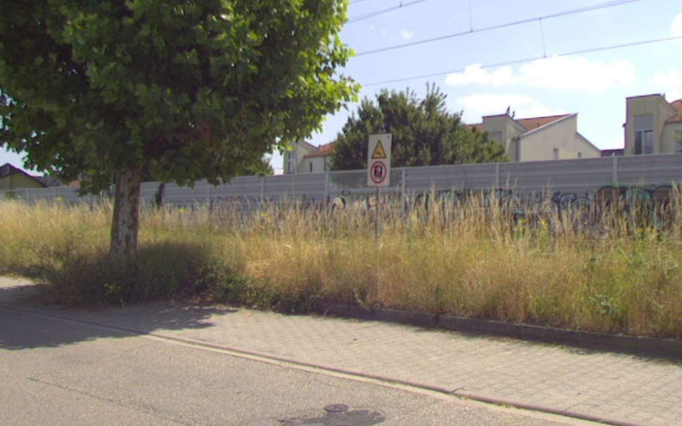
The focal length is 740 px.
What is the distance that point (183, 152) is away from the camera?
11.1m

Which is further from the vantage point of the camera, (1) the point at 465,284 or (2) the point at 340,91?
(2) the point at 340,91

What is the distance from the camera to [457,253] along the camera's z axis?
9.90 meters

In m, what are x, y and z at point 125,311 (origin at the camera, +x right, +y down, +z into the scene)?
(-3.29, 1.47, 11.35)

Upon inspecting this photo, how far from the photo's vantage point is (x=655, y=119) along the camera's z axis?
147ft

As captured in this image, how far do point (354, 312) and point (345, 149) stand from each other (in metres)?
29.2

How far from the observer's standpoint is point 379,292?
10092 millimetres

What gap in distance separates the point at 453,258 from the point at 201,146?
4192 millimetres

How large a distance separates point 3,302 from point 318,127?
246 inches

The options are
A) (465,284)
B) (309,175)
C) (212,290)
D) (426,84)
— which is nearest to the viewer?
(465,284)

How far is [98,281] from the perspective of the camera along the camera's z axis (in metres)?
11.7

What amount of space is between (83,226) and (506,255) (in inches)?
466

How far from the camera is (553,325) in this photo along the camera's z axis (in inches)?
330

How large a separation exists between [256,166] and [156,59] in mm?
2805

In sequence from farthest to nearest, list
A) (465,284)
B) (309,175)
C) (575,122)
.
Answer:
(575,122) → (309,175) → (465,284)

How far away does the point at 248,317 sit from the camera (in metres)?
10.9

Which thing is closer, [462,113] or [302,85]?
[302,85]

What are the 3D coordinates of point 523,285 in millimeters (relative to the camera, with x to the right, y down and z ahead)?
(2160, 831, 8682)

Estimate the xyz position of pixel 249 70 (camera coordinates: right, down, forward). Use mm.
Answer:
(-1259, -1906, 10108)

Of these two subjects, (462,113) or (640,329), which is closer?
(640,329)

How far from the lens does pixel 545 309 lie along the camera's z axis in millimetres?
8512

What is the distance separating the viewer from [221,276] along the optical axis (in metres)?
12.3

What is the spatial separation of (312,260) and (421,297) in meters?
2.78
